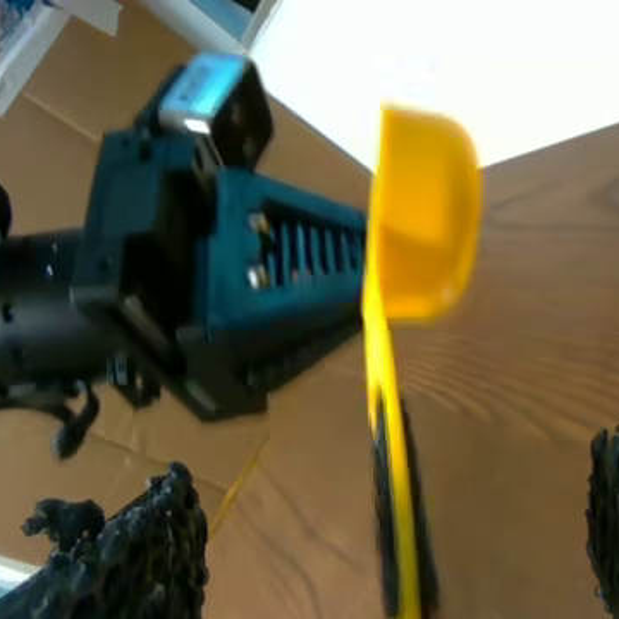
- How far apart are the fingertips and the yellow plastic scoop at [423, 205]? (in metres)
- approximately 0.074 m
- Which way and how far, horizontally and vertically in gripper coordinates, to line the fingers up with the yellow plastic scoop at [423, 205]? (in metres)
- right by 0.012 m and up by 0.037 m
